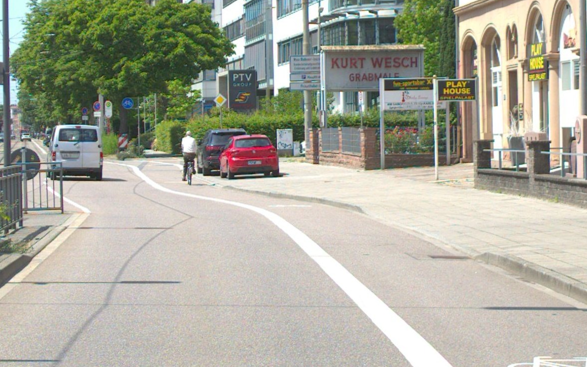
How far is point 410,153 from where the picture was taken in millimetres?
54965

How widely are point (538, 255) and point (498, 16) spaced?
32.9 metres

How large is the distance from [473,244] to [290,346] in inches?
426

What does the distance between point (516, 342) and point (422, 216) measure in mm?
17072

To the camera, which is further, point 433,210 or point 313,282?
point 433,210

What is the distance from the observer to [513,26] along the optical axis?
48815mm

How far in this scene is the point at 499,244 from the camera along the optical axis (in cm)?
2197

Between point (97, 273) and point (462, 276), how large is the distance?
149 inches

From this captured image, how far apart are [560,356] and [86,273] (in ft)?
24.6

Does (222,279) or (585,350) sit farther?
(222,279)

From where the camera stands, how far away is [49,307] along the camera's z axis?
566 inches

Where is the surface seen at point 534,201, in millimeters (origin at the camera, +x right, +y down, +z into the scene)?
(4281, 324, 30617)

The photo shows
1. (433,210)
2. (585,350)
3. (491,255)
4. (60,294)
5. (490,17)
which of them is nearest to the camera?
(585,350)

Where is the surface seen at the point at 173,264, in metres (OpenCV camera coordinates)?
(-1.31, 0.89, 18.76)

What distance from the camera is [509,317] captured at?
13843 millimetres

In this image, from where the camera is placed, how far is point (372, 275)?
17.8m

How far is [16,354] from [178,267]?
7163mm

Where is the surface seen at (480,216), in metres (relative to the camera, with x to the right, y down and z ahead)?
(3.02, 0.53, 27.84)

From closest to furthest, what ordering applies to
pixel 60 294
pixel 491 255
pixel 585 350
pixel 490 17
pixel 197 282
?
pixel 585 350, pixel 60 294, pixel 197 282, pixel 491 255, pixel 490 17

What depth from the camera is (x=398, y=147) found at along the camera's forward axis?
5476 centimetres

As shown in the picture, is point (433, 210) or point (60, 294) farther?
point (433, 210)

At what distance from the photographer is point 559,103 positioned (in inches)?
1768

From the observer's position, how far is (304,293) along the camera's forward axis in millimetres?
15756
